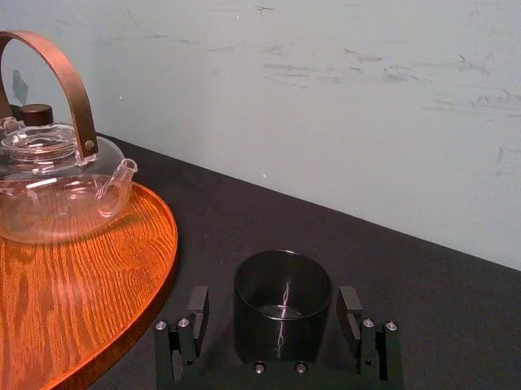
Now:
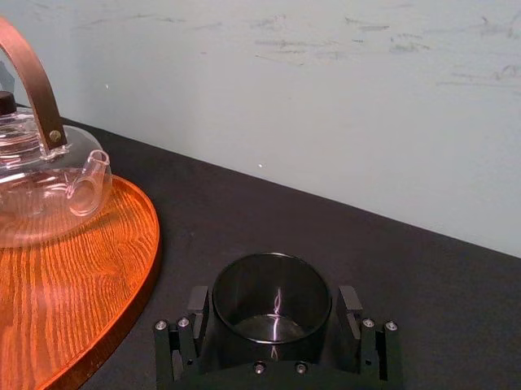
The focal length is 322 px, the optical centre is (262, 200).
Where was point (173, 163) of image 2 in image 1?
[183, 171]
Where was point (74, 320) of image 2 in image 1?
[107, 307]
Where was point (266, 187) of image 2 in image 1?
[269, 195]
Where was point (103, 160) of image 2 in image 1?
[132, 167]
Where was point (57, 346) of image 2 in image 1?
[95, 328]
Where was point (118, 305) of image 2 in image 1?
[144, 295]
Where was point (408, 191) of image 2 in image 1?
[397, 201]
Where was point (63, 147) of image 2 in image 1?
[94, 155]
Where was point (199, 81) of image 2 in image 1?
[210, 97]
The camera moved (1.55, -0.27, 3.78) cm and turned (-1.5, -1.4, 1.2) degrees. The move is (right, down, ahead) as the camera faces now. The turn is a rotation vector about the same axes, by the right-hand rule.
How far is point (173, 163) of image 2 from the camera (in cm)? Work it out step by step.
Same point in image 1: (183, 171)
Lens distortion: small
Without the rotation = (183, 171) rotated by (1.5, 1.4, -1.2) degrees = (190, 164)
Parallax in x = 190 - 173 = 17 px
Pixels from centre = 190 - 262 = -72 px
Depth = (focal length * move right - pixels from centre * move ahead) / parallax = (322 * 1.55 - (-72) * 3.78) / 17 = (499.1 - (-272.16)) / 17 = 771.26 / 17 = 45.4 cm
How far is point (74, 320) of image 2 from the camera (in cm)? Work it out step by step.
Same point in image 1: (107, 307)
Lens distortion: small
Without the rotation = (107, 307) rotated by (1.5, 1.4, -1.2) degrees = (120, 300)
Parallax in x = 120 - 74 = 46 px
Pixels from centre = 120 - 262 = -142 px
Depth = (focal length * move right - pixels from centre * move ahead) / parallax = (322 * 1.55 - (-142) * 3.78) / 46 = (499.1 - (-536.76)) / 46 = 1035.86 / 46 = 22.5 cm
